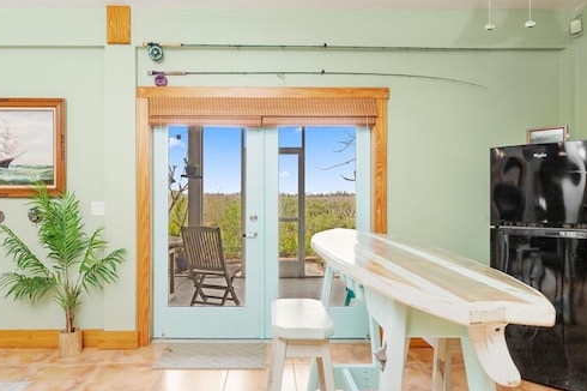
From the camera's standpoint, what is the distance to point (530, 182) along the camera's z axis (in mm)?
2614

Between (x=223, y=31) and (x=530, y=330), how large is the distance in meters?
3.13

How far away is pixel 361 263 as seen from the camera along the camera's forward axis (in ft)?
4.49

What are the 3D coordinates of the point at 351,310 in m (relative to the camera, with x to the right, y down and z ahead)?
(0.49, 0.97, 3.29)

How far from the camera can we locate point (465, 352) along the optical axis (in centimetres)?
112

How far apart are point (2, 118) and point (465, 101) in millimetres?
3813

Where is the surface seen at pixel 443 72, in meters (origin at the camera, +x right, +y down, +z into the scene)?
(1.24, -1.01, 3.31)

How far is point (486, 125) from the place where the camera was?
3319 millimetres

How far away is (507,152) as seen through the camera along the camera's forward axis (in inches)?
108

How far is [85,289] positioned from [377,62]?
3046 millimetres

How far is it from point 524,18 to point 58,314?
179 inches

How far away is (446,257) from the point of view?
5.31ft

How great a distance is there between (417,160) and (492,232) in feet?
2.72

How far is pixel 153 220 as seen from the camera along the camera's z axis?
326 cm

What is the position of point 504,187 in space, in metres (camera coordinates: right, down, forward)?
(1.44, -0.05, 2.73)

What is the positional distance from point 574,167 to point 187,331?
9.93 ft

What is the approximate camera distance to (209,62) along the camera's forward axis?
10.5 feet

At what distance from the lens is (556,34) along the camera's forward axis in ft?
10.9
